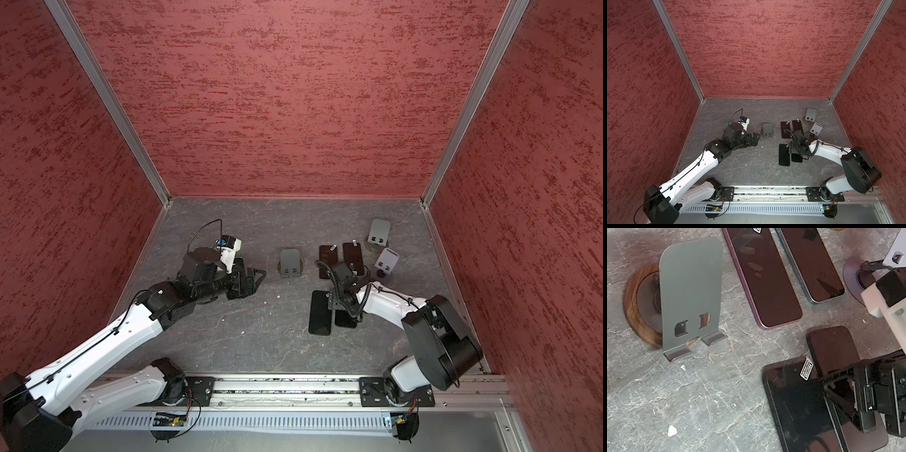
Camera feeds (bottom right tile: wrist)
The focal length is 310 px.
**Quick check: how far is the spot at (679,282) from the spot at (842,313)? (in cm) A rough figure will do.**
approx. 28 centimeters

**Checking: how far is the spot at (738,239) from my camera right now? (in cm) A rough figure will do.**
approx. 40 centimeters

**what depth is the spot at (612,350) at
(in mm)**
approx. 281 millimeters

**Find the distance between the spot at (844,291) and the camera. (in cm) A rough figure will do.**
approx. 48 centimeters

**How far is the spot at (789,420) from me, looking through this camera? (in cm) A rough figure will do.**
approx. 36 centimeters

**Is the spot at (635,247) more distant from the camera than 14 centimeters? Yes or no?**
yes

